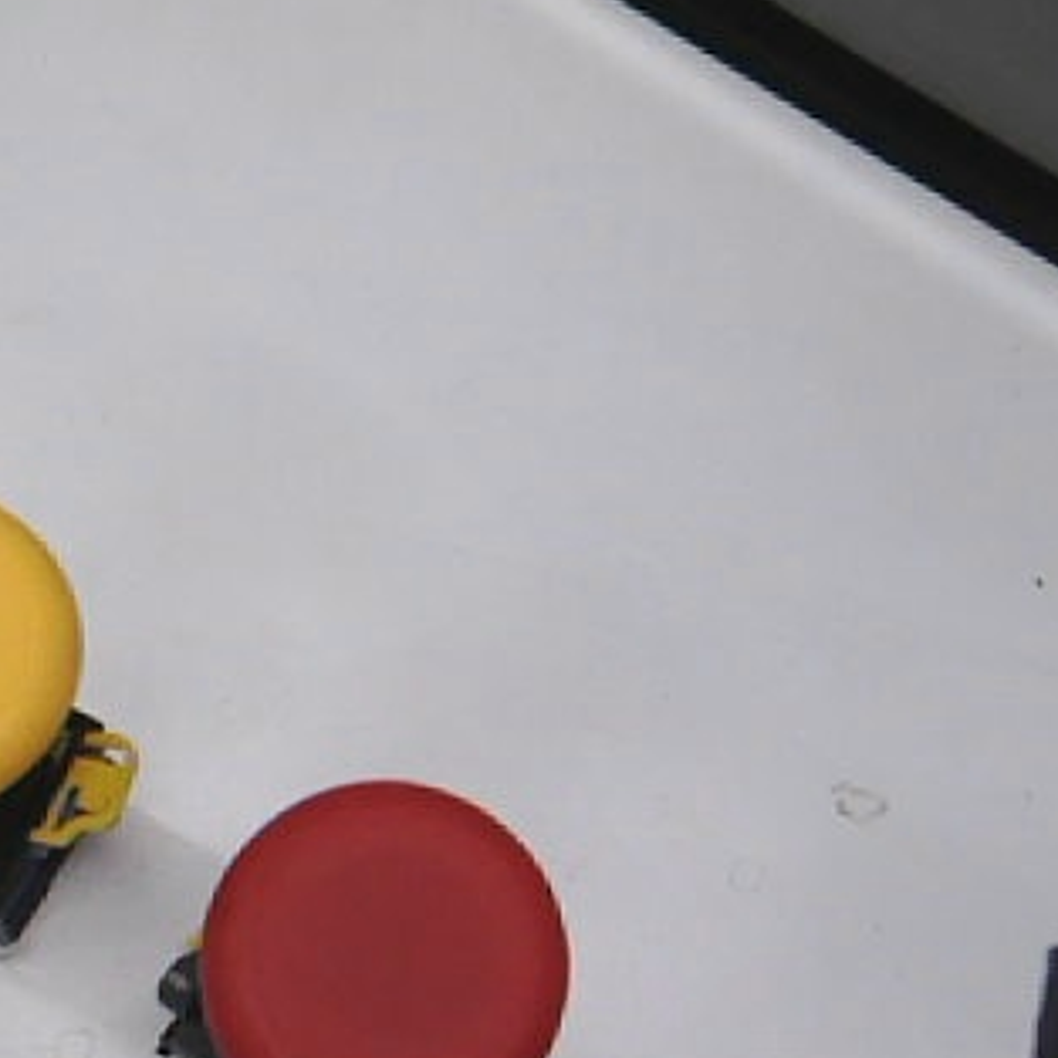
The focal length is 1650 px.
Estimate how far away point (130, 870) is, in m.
0.244
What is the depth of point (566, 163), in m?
0.303
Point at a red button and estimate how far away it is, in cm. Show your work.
Pixel: (387, 951)
Edges: (204, 966), (566, 966)
Span in the image = 566 − 204 = 362 px
Physical span ≈ 3.8 cm
Distance = focal length × physical span / span in the image = 1650 × 3.8 / 362 = 17.3 cm
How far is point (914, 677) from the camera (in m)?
0.280
